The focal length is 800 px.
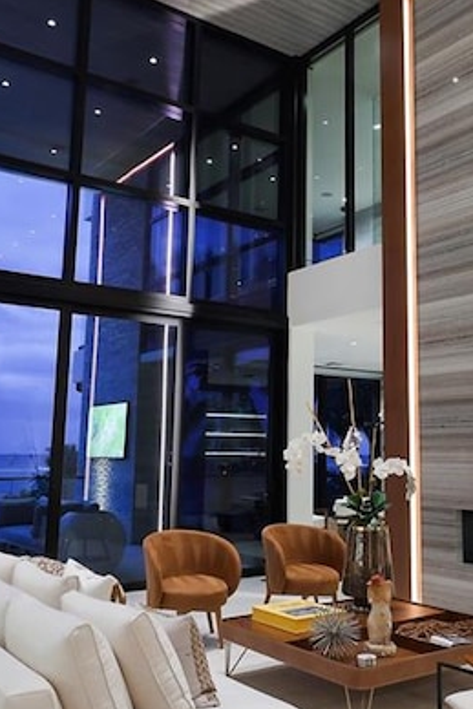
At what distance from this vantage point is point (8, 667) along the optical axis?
2.48 metres

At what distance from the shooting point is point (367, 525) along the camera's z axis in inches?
174

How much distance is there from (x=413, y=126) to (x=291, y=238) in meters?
2.23

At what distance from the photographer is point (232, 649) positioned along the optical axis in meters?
5.28

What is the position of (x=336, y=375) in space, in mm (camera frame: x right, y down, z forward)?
(1591, 304, 12175)

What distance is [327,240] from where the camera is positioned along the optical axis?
8.14 m

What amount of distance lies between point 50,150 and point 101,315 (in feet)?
4.86

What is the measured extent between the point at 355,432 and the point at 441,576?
211 centimetres

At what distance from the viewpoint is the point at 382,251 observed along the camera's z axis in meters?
6.87

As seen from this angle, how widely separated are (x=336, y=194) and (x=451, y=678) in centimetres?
517

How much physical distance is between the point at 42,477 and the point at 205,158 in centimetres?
344

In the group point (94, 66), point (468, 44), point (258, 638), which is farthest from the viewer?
point (94, 66)

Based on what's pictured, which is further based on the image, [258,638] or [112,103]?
[112,103]

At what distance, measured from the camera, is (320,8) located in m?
7.73

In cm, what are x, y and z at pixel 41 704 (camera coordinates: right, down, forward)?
(-52, 95, 229)

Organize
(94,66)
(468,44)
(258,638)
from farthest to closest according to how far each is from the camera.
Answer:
(94,66)
(468,44)
(258,638)

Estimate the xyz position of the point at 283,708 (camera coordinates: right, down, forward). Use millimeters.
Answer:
(180, 1229, 2823)

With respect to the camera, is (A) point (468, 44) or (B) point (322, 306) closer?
(A) point (468, 44)

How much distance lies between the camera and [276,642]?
3976mm

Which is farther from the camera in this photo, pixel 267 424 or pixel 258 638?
pixel 267 424

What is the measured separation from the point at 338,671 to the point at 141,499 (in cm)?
404

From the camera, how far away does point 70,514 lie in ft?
22.8

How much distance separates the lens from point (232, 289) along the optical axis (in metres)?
8.10
